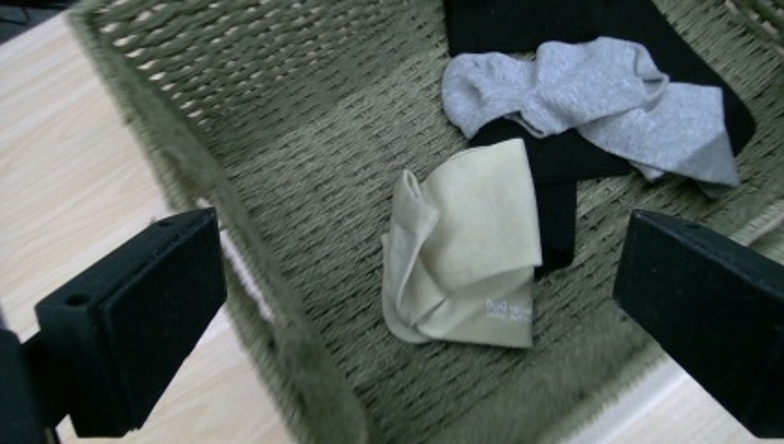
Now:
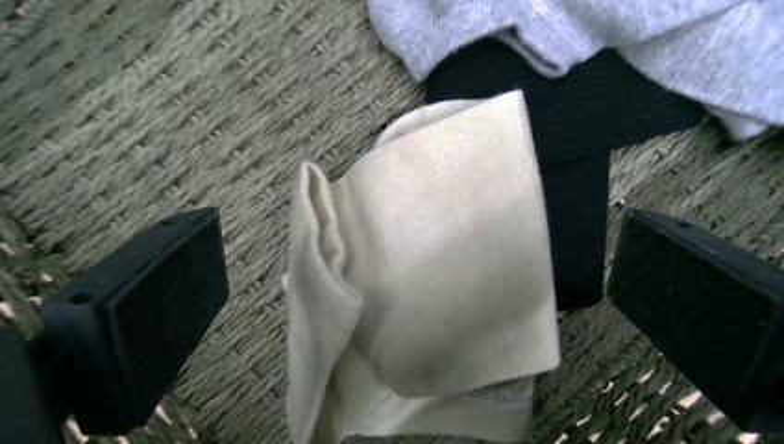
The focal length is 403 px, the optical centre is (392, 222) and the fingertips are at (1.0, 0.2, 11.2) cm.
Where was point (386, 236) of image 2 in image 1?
[449, 201]
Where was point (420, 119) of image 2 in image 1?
[469, 151]
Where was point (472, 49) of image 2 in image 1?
[497, 122]
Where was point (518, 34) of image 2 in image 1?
[521, 115]
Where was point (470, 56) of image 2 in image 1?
[496, 126]
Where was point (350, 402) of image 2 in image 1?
[420, 302]
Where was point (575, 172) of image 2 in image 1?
[556, 190]
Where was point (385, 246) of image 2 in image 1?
[448, 207]
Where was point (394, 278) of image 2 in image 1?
[452, 224]
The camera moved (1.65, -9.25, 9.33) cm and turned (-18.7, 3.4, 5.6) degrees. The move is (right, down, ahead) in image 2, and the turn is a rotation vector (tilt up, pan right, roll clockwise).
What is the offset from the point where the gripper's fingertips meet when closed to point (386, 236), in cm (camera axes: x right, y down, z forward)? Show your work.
Match in image 1: (449, 201)
Lens distortion: small
Without the rotation = (449, 201) rotated by (18.7, -3.4, -5.6) degrees = (419, 58)
Shift in y = 58 - 236 = -178 px
Pixels from centre = 58 - 222 = -164 px
Depth = (focal length * move down - pixels from centre * move ahead) / shift = (403 * (-9.25) - (-164) * 9.33) / (-178) = (-3727.75 - (-1530.12)) / (-178) = -2197.63 / (-178) = 12.3 cm
Right of the camera = (x - centre x) * depth / focal length = (386 - 392) * 12.3 / 403 = -0.2 cm
Down from the camera = (y - centre y) * depth / focal length = (236 - 222) * 12.3 / 403 = 0.4 cm
Offset = (right, down, depth) - fingertips = (-0.2, 0.4, 12.3) - (1.0, 0.2, 11.2) = (-1.2, 0.2, 1.1) cm
If I closed now, would that point be between the fingertips? maybe
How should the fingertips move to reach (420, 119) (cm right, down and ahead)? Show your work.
Match in image 1: (469, 151)
Lens distortion: small
Without the rotation = (469, 151) rotated by (18.7, -3.4, -5.6) degrees = (437, -4)
Shift in y = -4 - 119 = -123 px
Pixels from centre = -4 - 222 = -226 px
Depth = (focal length * move down - pixels from centre * move ahead) / shift = (403 * (-9.25) - (-226) * 9.33) / (-123) = (-3727.75 - (-2108.58)) / (-123) = -1619.17 / (-123) = 13.2 cm
Right of the camera = (x - centre x) * depth / focal length = (420 - 392) * 13.2 / 403 = 0.9 cm
Down from the camera = (y - centre y) * depth / focal length = (119 - 222) * 13.2 / 403 = -3.4 cm
Offset = (right, down, depth) - fingertips = (0.9, -3.4, 13.2) - (1.0, 0.2, 11.2) = (-0.1, -3.6, 2.0) cm
If I closed now, would that point be between the fingertips? no
